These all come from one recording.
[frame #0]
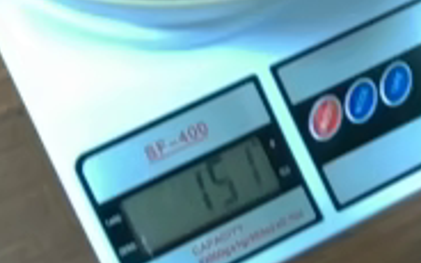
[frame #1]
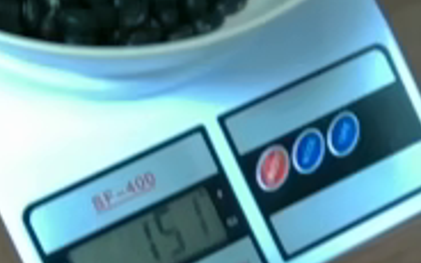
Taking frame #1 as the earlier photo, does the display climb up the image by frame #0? Yes.
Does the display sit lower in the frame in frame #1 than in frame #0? Yes.
